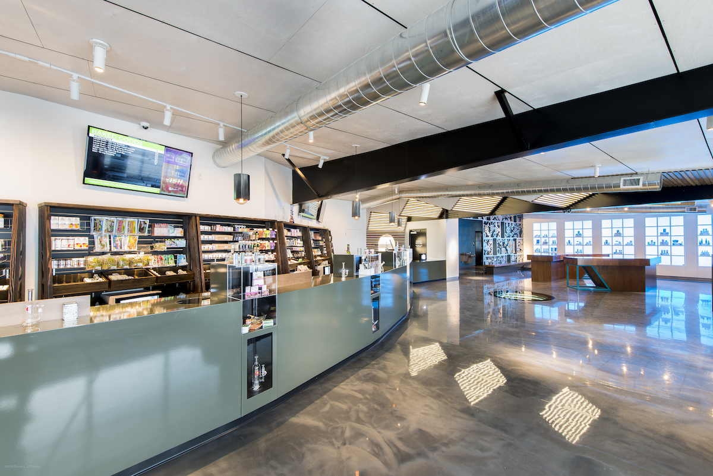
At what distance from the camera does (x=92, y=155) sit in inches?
187

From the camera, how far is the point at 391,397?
10.5 ft

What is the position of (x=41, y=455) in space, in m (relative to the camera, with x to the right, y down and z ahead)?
(-1.91, 1.32, 1.84)

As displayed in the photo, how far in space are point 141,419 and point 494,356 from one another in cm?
417

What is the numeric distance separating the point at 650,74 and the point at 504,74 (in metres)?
1.52

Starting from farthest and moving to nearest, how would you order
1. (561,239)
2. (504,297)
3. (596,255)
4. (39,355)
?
(561,239), (596,255), (504,297), (39,355)

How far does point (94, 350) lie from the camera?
6.73 feet

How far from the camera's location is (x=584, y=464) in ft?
7.34

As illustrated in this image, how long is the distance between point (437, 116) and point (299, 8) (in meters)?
2.57

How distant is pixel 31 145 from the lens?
429 cm

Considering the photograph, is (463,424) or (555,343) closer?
(463,424)

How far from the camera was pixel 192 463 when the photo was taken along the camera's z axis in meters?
2.30

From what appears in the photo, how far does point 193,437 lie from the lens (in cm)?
246

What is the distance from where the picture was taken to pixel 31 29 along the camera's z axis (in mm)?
2721

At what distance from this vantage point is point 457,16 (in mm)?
2029

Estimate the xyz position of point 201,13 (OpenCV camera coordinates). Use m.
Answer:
(-1.27, -1.84, 2.49)

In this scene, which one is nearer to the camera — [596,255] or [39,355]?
[39,355]

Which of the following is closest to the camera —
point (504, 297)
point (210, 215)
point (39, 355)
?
point (39, 355)

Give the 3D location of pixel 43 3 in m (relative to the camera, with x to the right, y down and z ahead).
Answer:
(-2.48, -1.86, 2.41)

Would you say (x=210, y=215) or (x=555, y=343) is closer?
(x=555, y=343)

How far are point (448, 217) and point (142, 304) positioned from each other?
12875mm

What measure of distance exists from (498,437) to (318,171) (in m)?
6.39

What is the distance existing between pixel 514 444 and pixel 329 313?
89.6 inches
